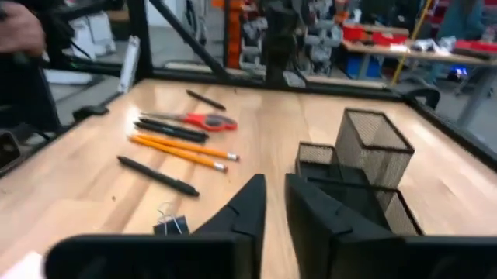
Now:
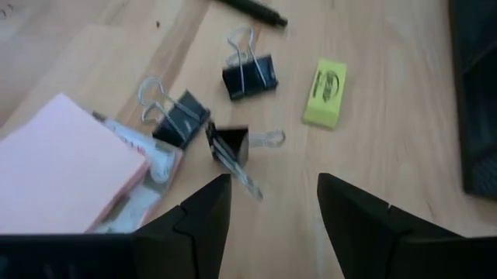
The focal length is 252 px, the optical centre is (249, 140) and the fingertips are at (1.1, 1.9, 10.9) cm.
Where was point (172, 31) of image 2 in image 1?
[123, 202]
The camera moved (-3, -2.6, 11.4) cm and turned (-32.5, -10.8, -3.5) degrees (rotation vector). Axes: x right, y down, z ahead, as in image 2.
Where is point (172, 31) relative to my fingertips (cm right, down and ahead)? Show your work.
Same point in image 1: (123, 202)
Lens distortion: small, but there's too little parallax to triangulate reliably
Depth ≈ 19.6 cm
Right of the camera = (x − centre x) × depth ÷ focal length = (172 − 249) × 19.6 ÷ 252 = -6.0 cm
Down from the camera = (y − centre y) × depth ÷ focal length = (31 − 140) × 19.6 ÷ 252 = -8.5 cm
From the fingertips = (right, down, depth) − fingertips = (-6.0, -8.5, 19.6) − (1.1, 1.9, 10.9) = (-7.1, -10.4, 8.7) cm
Between the fingers? no
